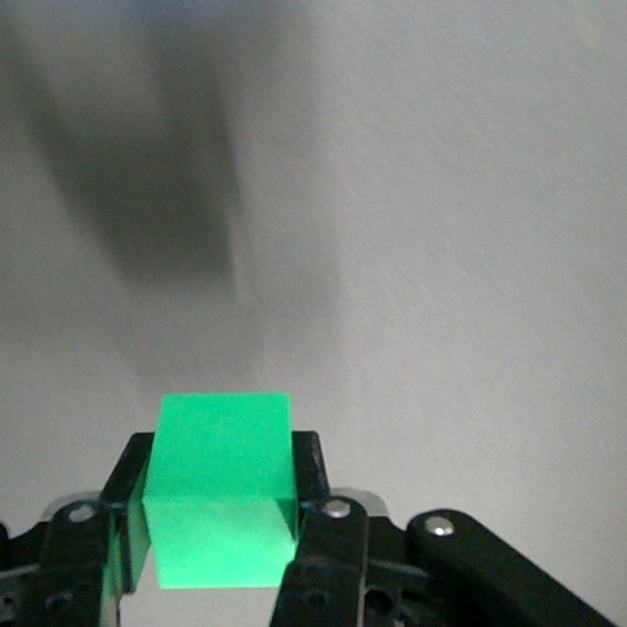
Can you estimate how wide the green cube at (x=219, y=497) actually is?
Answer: 35 mm
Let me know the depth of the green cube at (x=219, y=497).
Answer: 134 mm
